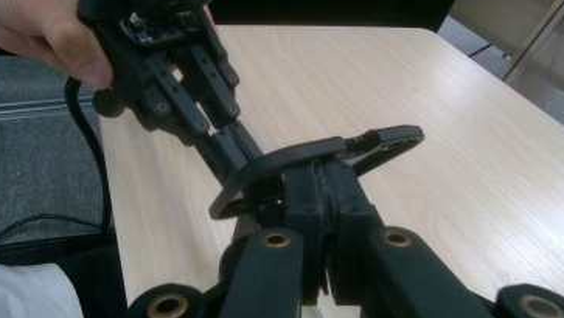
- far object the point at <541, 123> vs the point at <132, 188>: the point at <541, 123>
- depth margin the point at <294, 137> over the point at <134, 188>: 8.1 centimetres
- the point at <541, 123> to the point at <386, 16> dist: 73.7 centimetres
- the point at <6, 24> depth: 18.1 centimetres
